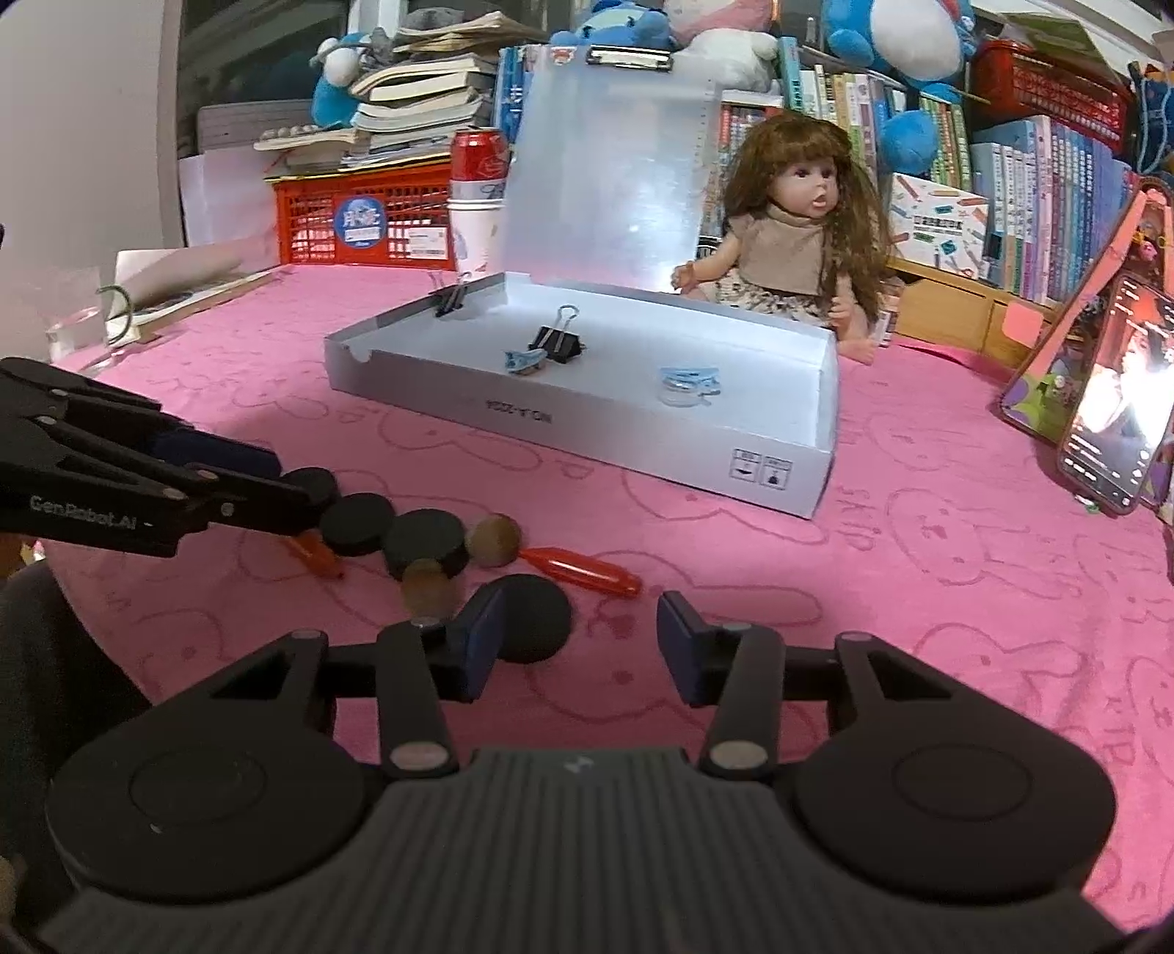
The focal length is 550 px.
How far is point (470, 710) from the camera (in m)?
0.150
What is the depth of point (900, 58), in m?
0.416
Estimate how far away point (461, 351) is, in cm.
38.1
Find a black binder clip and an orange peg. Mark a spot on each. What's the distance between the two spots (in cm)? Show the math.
Black binder clip: at (564, 346), depth: about 37.4 cm
Orange peg: at (560, 564), depth: about 19.6 cm
Gap across the image: about 12.0 cm
Depth gap = 37.4 - 19.6 = 17.8 cm
Distance = sqrt(gap across the image^2 + depth gap^2) = sqrt(12.0^2 + 17.8^2) = 21.5 cm
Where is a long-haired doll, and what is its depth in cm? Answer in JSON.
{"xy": [805, 246], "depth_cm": 46.2}
